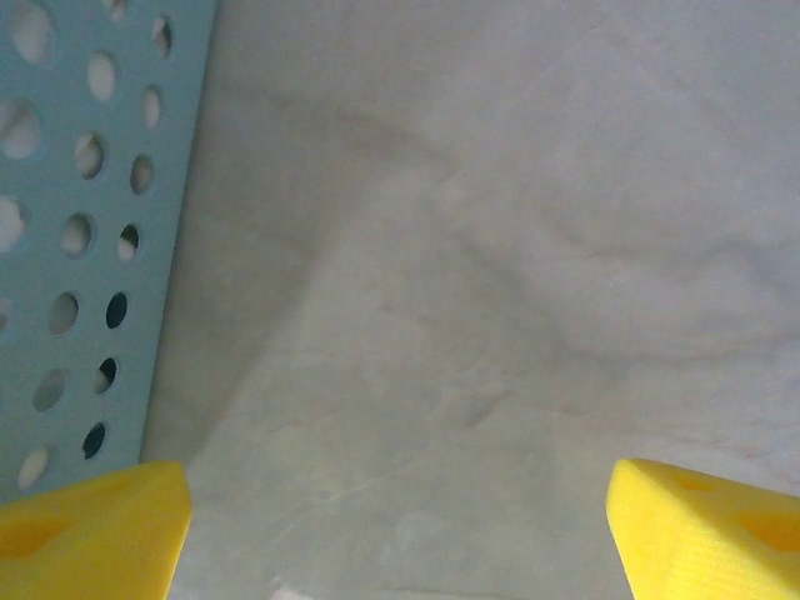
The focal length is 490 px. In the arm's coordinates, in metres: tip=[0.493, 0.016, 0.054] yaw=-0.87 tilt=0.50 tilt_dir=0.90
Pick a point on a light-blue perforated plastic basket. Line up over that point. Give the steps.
Light-blue perforated plastic basket: pixel (75, 188)
Spot straight below the gripper: (408, 445)
Offset right in the image ≈ -0.065 m
Offset up in the image ≈ 0.058 m
Image right, in the arm's axes = (cos(yaw), sin(yaw)) = (cos(-0.87), sin(-0.87)) = (0.645, -0.764)
Image up, in the arm's axes = (-sin(yaw), cos(yaw)) = (0.764, 0.645)
Move = offset right * image right + offset up * image up = -0.065 * (0.645, -0.764) + 0.058 * (0.764, 0.645) = (0.002, 0.087) m
New position = tip + move = (0.493, 0.016) + (0.002, 0.087) = (0.495, 0.103) m
Length of the move = sqrt(0.002^2 + 0.087^2) = 0.087 m
Lined up already (within 0.02 m)? 0.087 >= 0.02, so no
